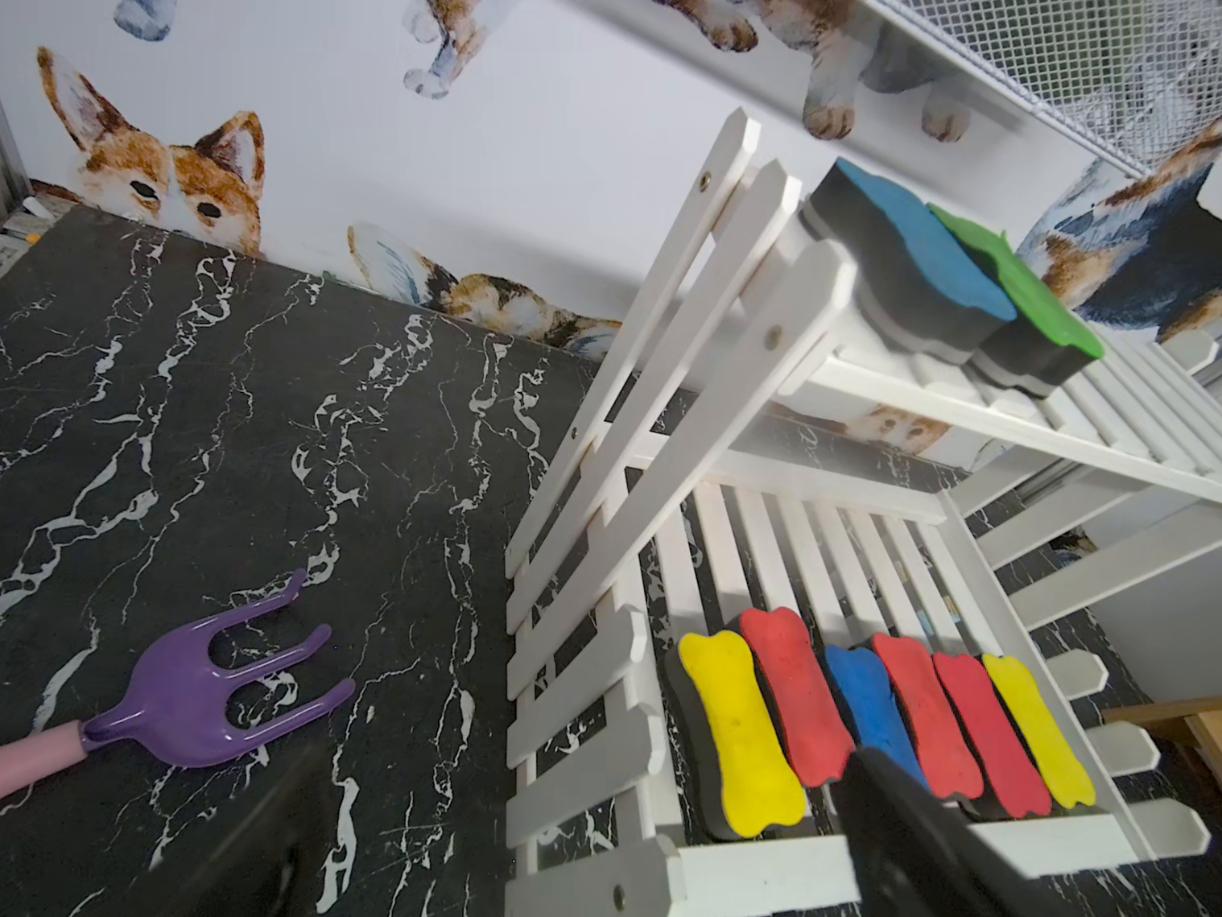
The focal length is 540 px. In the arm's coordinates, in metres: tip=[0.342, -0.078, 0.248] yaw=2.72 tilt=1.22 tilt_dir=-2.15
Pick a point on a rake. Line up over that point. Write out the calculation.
Rake: at (209, 703)
Spot straight below the gripper: (398, 903)
Error right in the image ≈ -0.109 m
Error up in the image ≈ 0.073 m
Image right, in the arm's axes = (cos(yaw), sin(yaw)) = (cos(2.72), sin(2.72)) = (-0.912, 0.409)
Image up, in the arm's axes = (-sin(yaw), cos(yaw)) = (-0.409, -0.912)
Move = error right * image right + error up * image up = -0.109 * (-0.912, 0.409) + 0.073 * (-0.409, -0.912) = (0.070, -0.111) m
Goal = tip + move = (0.342, -0.078) + (0.070, -0.111) = (0.412, -0.189) m
Distance to move = sqrt(0.070^2 + (-0.111)^2) = 0.131 m
Lined up to begin with (within 0.02 m)? 0.131 >= 0.02, so no
